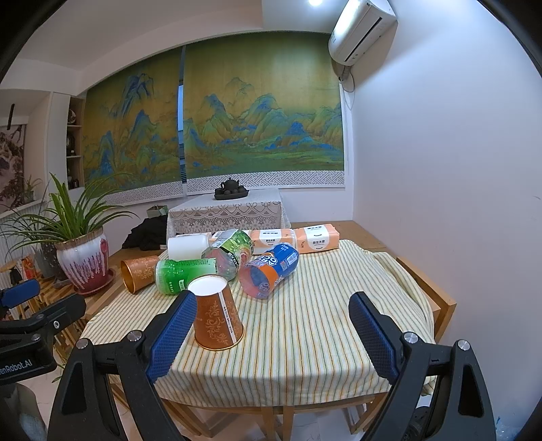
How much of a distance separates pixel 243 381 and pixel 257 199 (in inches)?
46.07

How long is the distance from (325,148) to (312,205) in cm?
56.0

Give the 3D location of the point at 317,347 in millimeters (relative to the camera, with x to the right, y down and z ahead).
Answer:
(60, 149, 242)

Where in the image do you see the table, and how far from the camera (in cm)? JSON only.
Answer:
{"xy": [305, 339], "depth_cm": 26.0}

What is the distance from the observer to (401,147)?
997 millimetres

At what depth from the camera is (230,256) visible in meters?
0.391

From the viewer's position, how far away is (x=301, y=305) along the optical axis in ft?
1.097

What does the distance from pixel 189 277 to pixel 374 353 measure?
34.1 centimetres

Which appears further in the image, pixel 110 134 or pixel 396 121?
pixel 110 134

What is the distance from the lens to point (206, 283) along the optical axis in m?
0.255

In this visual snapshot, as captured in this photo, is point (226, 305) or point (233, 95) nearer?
point (226, 305)

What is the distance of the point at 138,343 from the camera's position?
0.200 ft

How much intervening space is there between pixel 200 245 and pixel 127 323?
0.247 metres

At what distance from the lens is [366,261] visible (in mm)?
460

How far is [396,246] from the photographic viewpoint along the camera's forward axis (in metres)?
1.193

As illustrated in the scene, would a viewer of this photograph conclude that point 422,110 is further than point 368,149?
No

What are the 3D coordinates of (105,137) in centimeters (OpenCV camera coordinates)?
(-190.6, -110.8, 162.3)

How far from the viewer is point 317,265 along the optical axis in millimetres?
469
